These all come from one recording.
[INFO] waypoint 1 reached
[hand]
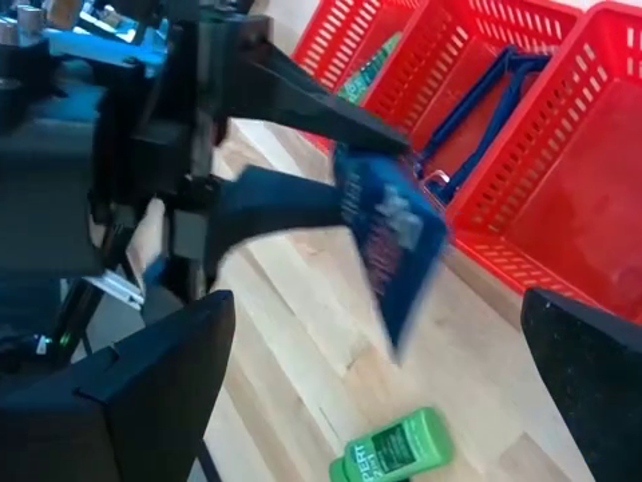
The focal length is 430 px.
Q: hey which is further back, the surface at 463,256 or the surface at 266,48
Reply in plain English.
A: I think the surface at 463,256.
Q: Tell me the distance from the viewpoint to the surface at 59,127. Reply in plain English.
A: Depth: 107 millimeters.
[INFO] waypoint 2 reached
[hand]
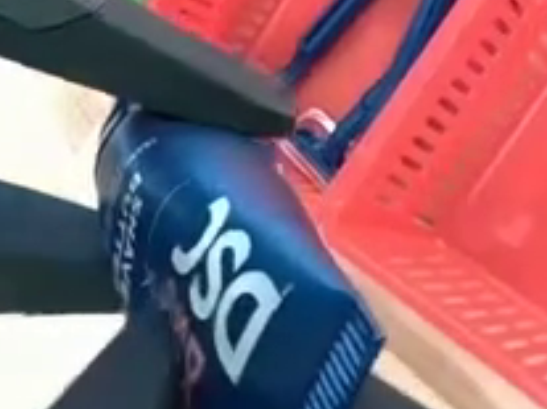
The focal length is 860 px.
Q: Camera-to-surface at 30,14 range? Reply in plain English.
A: The surface at 30,14 sits about 122 millimeters away.
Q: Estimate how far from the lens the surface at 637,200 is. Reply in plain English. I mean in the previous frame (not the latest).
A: Around 242 millimeters.
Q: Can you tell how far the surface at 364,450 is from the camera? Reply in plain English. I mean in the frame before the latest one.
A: 310 millimeters or so.
